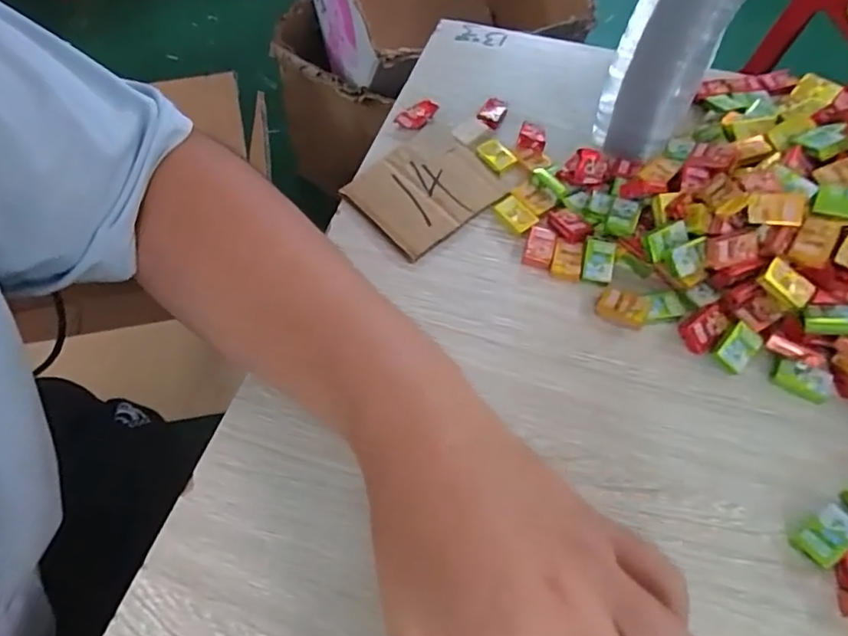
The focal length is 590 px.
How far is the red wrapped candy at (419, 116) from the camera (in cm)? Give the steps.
Endpoints: (398, 127), (438, 105)
Physical size ≈ 3.4 cm
Apparent size = √((438 - 398)² + (127 - 105)²) = 46 px
Distance from the camera = focal length · physical size / apparent size = 590 · 3.4 / 46 = 43.6 cm
